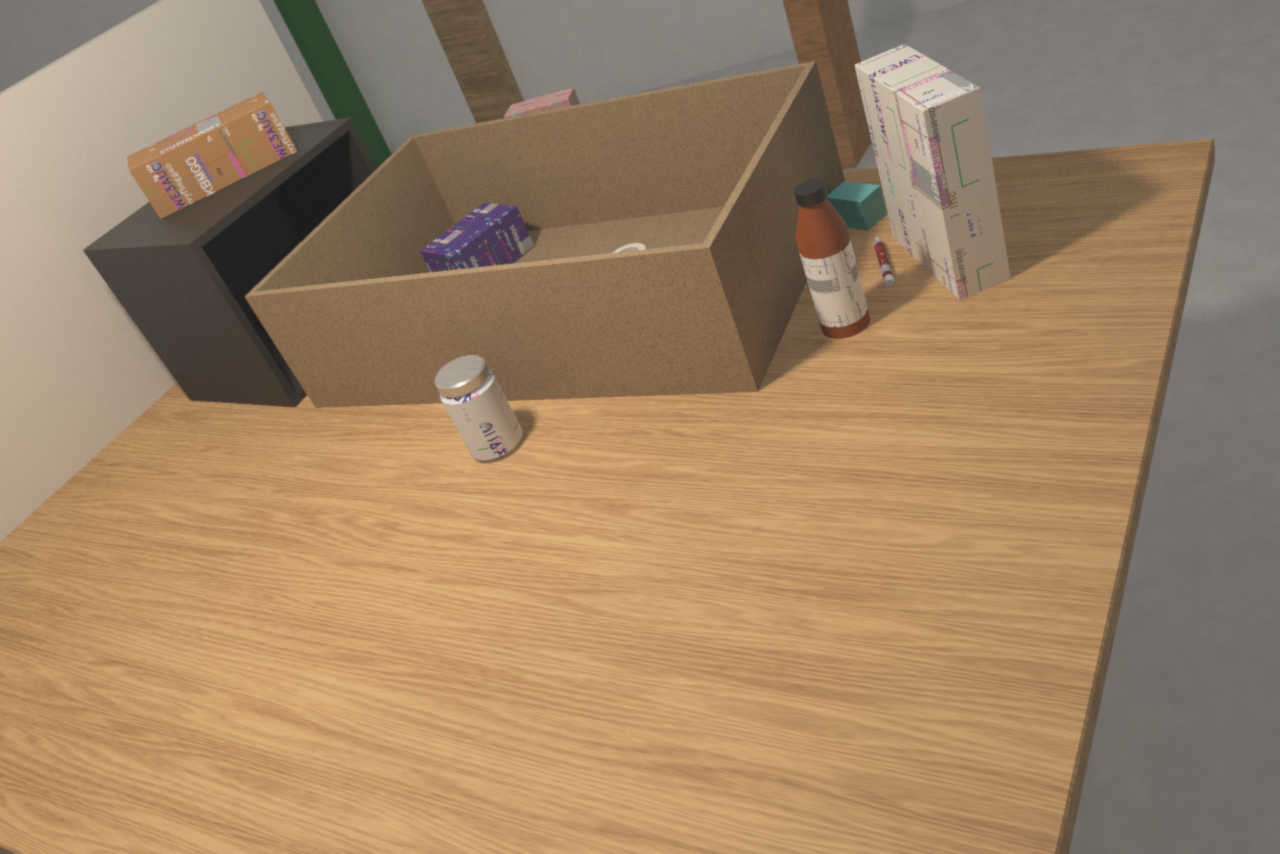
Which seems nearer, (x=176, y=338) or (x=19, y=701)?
(x=19, y=701)

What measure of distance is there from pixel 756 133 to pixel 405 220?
0.51 m

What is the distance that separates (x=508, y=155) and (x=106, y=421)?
0.66m

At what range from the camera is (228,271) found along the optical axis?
1.57m

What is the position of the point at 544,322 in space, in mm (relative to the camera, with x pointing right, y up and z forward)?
(-99, 109, 1150)

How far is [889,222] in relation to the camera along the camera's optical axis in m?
1.28

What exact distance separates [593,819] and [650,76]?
10.740 ft

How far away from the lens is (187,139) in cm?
137.1

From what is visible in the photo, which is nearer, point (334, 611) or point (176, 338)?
point (334, 611)

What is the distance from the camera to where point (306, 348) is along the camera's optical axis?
1.32 meters

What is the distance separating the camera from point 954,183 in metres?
1.04

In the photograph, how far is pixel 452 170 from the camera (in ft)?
5.15

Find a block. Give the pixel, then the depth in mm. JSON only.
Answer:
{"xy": [858, 204], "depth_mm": 1265}

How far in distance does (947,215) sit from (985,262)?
0.07 m

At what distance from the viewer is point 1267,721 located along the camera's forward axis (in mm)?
1322

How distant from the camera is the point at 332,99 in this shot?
3781 millimetres

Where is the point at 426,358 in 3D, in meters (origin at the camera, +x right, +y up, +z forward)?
(-0.242, 0.078, 1.254)

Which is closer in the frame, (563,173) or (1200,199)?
(1200,199)
